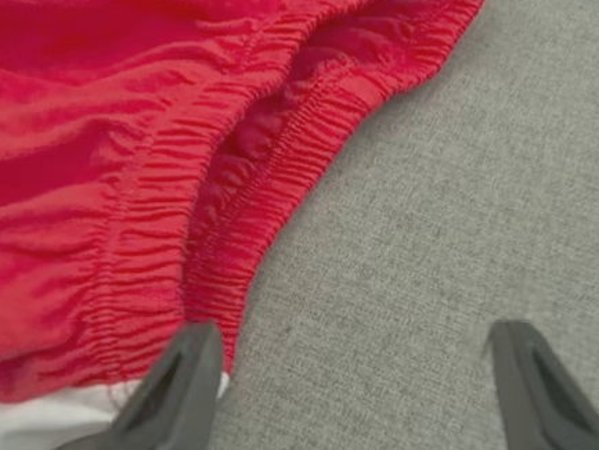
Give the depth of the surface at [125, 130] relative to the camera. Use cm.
15.9 cm
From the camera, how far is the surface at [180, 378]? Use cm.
8.9 cm
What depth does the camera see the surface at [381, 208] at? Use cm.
18.8 cm
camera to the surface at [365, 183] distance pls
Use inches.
7.6 in
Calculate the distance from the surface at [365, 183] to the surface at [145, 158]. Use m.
0.066 m
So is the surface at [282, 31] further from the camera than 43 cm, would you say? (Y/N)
N
